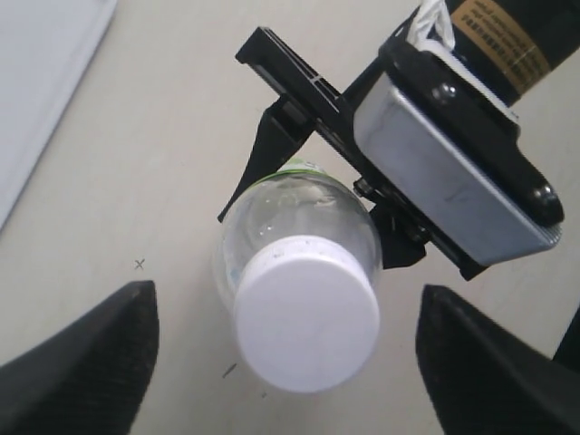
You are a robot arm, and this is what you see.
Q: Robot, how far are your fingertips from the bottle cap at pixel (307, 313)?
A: roughly 0.015 metres
